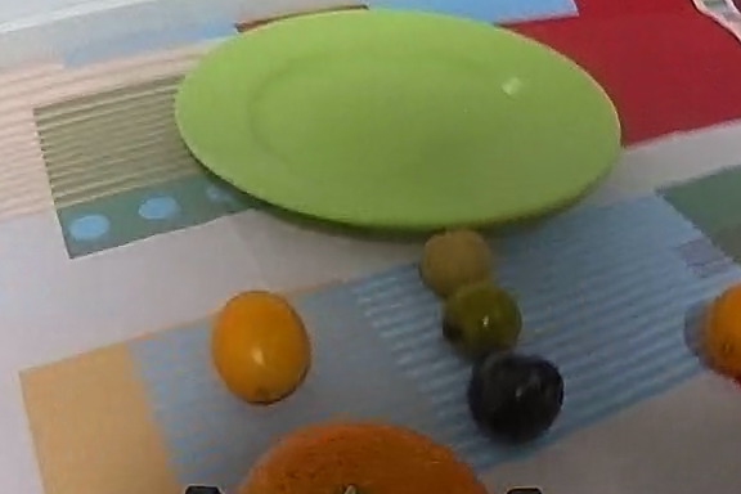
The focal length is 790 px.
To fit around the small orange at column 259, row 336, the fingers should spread 3 cm.
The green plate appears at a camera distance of 39 cm.
